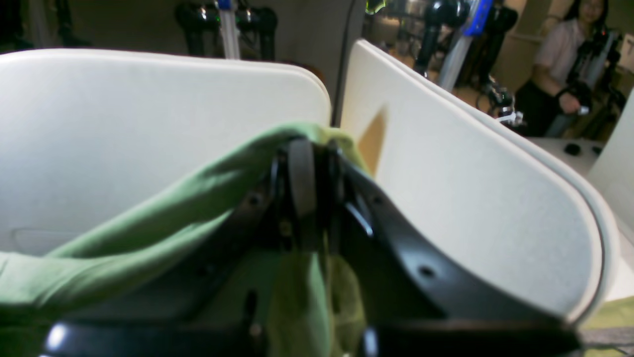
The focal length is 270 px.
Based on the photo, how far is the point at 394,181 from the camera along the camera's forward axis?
0.527 meters

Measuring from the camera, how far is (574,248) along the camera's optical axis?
20.7 cm

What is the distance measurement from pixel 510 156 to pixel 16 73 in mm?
717

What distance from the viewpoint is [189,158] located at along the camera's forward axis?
1.664 ft

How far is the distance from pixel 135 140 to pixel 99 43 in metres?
1.850

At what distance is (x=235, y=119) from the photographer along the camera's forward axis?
0.479m

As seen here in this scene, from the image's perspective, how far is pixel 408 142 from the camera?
1.556 feet

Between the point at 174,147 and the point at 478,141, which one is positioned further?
the point at 174,147

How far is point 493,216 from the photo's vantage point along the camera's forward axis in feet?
0.933

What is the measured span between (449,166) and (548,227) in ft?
0.480

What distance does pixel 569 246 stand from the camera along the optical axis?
0.210 meters

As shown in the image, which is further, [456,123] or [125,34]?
[125,34]

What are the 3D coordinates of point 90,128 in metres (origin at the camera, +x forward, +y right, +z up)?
(0.474, -0.400, 0.089)

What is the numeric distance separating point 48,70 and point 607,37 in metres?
2.802

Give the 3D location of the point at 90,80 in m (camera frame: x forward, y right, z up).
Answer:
(0.441, -0.373, 0.162)

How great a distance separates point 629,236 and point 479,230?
99.8 cm

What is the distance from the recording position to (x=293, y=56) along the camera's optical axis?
1.767m

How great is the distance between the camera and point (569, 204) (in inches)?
8.34

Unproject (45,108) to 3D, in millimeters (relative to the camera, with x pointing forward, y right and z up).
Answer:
(456, -465, 120)

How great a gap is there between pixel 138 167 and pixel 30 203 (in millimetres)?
256

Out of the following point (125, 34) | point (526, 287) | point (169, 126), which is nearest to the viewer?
point (526, 287)

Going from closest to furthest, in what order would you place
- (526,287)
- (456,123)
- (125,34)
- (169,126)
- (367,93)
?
(526,287)
(456,123)
(169,126)
(367,93)
(125,34)

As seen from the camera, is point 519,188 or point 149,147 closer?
point 519,188
